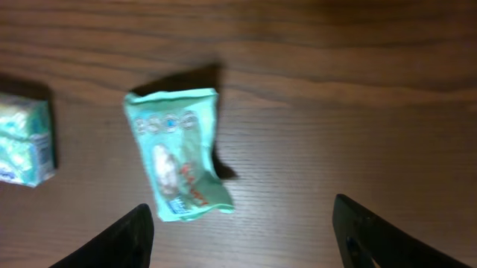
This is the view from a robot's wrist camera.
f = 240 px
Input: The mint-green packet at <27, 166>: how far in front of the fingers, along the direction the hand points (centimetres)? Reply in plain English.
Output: Roughly 10 centimeters.
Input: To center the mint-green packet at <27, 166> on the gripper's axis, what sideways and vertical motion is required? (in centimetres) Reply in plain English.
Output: Move the gripper 18 centimeters to the left and 4 centimeters down.
